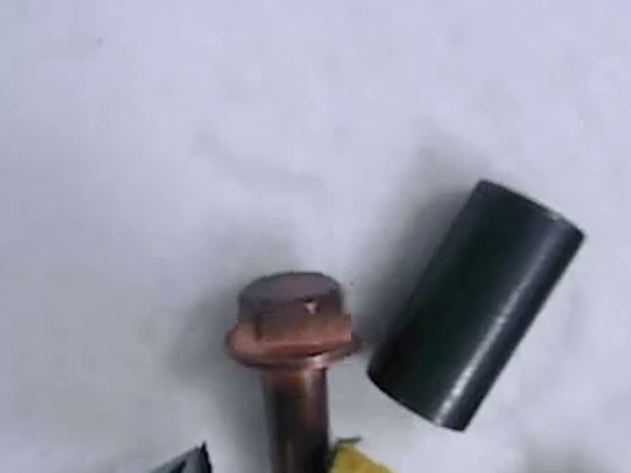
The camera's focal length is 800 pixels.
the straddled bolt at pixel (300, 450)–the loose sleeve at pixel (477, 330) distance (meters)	0.036
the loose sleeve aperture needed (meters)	0.020
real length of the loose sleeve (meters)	0.039
